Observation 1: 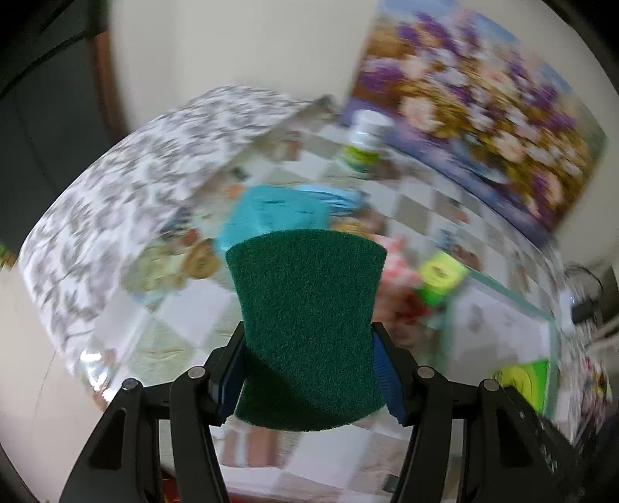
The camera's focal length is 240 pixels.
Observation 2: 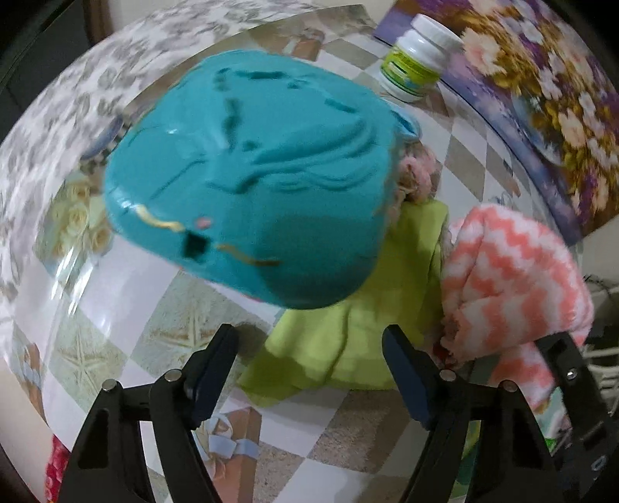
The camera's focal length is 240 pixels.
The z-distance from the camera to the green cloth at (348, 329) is 0.126 metres.
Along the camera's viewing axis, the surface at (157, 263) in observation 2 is 0.118 metres out.
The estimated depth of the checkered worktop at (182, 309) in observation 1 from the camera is 0.213 metres.
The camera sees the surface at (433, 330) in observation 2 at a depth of 0.144 metres.
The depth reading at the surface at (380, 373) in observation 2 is 0.125 metres.
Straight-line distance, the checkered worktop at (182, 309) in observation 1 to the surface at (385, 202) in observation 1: 0.307 metres.
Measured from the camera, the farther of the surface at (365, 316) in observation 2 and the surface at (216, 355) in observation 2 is the surface at (365, 316) in observation 2.
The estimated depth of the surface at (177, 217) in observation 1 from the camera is 0.247 metres.
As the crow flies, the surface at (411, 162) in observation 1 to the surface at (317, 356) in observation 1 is 0.450 metres.
